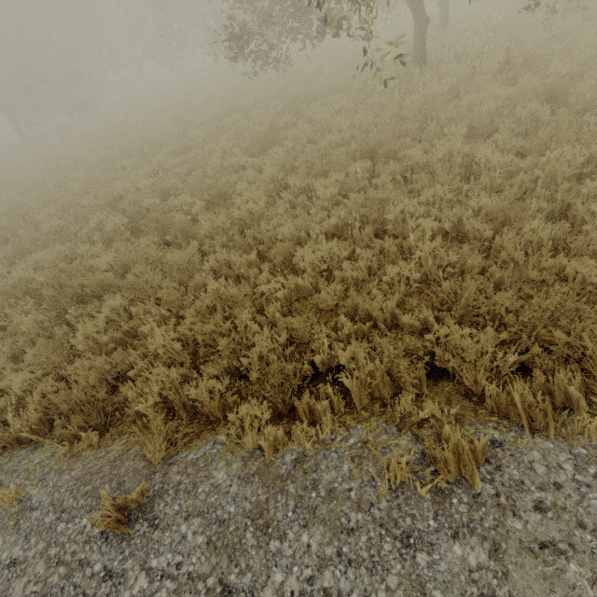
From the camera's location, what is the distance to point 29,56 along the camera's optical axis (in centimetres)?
2250

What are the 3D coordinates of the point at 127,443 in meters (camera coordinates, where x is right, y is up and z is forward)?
(-1.92, -1.62, 3.34)

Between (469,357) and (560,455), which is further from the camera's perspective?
(469,357)

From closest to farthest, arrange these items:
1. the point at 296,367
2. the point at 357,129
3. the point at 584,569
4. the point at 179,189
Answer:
the point at 584,569 → the point at 296,367 → the point at 357,129 → the point at 179,189

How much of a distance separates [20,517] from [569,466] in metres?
4.64

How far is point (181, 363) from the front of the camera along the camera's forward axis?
4336 millimetres

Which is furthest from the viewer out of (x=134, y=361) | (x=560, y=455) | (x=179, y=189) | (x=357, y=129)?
(x=179, y=189)

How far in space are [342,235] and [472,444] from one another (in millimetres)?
3905

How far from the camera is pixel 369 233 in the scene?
4855mm

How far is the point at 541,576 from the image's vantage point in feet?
5.68

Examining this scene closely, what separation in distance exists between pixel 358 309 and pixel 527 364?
72.7 inches

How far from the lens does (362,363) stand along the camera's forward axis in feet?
10.6

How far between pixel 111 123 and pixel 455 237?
23.8 meters

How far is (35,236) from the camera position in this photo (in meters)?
8.81

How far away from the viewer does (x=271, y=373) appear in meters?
3.16

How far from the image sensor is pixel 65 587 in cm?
231

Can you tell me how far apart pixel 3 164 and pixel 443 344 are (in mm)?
29169

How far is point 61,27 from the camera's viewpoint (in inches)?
947

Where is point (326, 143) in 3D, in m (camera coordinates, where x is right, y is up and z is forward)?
(0.69, 3.91, 7.51)

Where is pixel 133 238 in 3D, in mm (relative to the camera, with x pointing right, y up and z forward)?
(-4070, 1487, 7379)

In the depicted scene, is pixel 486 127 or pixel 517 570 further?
pixel 486 127

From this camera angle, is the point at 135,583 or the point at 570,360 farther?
the point at 570,360
